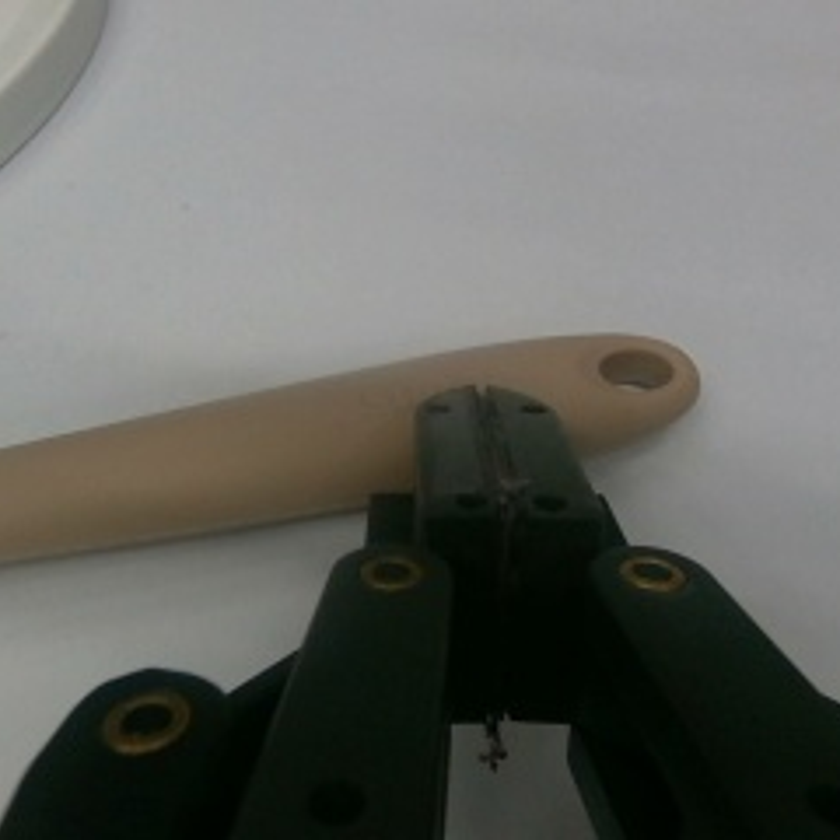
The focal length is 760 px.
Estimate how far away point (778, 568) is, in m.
0.115
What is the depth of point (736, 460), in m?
0.125
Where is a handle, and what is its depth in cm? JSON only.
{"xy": [281, 453], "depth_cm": 10.9}
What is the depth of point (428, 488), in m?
0.079
